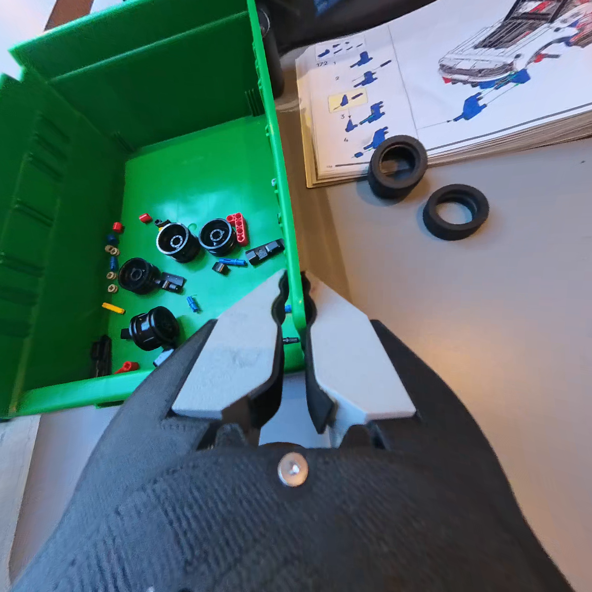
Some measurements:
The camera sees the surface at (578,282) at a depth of 17.0 centimetres.
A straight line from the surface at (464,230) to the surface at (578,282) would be 8.1 centimetres long.
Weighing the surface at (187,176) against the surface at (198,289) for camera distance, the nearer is the surface at (198,289).
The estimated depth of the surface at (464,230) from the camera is 18.2 centimetres.
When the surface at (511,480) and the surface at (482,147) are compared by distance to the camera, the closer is the surface at (511,480).
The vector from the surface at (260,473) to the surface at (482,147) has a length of 27.2 centimetres.
